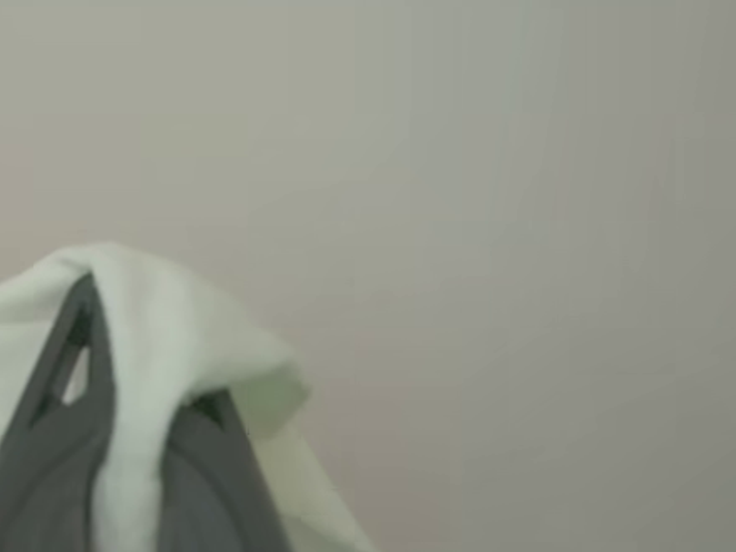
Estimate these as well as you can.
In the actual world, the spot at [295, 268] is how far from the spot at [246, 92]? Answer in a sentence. The direct distance between the spot at [295, 268] and the spot at [246, 92] works out to 2.8 inches.
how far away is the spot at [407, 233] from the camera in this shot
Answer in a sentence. The spot at [407, 233] is at a depth of 12.9 inches.
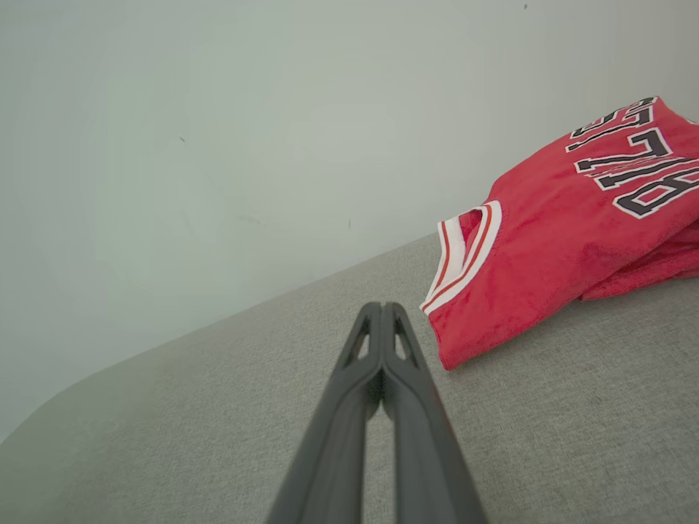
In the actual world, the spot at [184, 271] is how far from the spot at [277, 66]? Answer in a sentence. The direct distance between the spot at [184, 271] and the spot at [277, 66] works out to 16.4 inches.
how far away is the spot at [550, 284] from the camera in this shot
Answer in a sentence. The spot at [550, 284] is at a depth of 8.0 inches.
